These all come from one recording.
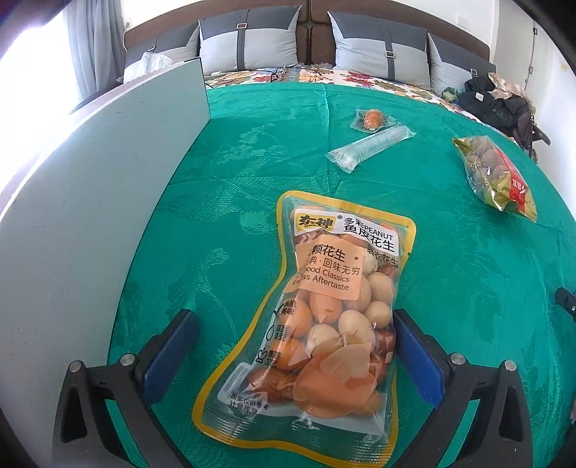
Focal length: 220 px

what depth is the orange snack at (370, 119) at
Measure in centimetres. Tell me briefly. I'd estimate 23.5 centimetres.
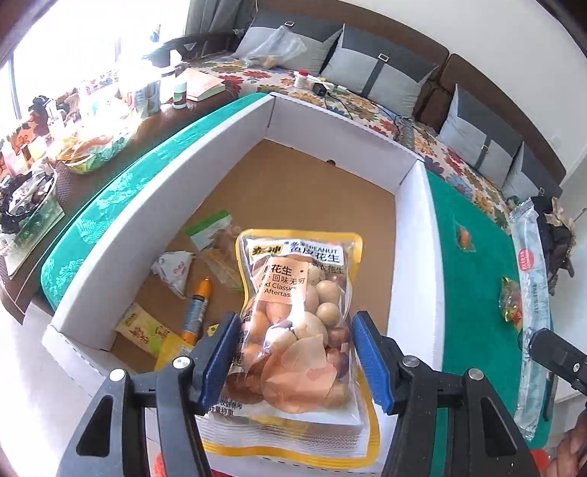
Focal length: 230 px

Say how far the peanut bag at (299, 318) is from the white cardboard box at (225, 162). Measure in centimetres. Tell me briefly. Best guess: 29.2 centimetres.
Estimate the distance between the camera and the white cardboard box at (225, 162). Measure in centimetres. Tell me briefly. I'd estimate 32.9 centimetres.
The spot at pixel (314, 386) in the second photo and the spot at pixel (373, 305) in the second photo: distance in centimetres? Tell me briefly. Straight line: 22.6 centimetres.
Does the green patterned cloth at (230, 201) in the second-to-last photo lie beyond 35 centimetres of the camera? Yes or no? No
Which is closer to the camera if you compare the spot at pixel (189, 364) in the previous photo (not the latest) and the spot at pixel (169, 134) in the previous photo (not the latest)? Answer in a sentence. That would be the spot at pixel (189, 364) in the previous photo (not the latest).
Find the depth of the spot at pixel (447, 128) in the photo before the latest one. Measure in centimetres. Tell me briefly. Close to 28.8 centimetres.
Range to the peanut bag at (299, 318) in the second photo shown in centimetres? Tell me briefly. I'd say 10.3 centimetres.
